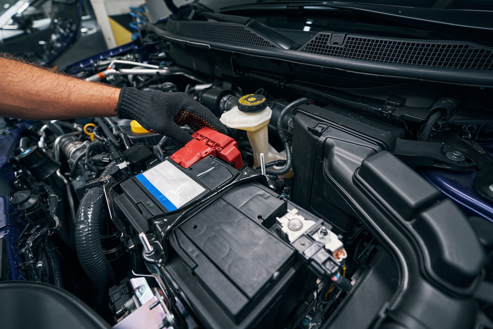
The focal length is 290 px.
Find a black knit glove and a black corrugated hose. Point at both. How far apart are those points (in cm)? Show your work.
Black knit glove: pixel (165, 112), depth: about 50.7 cm
Black corrugated hose: pixel (94, 244), depth: about 38.2 cm
Offset across the image: about 20.5 cm
Depth offset = 50.7 - 38.2 = 12.5 cm
Straight-line distance = sqrt(offset across the image^2 + depth offset^2) = sqrt(20.5^2 + 12.5^2) = 24.0 cm
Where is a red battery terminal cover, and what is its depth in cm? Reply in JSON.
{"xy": [208, 148], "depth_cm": 42.1}
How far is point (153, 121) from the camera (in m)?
0.495
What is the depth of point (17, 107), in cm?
49.1
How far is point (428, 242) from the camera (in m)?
0.254
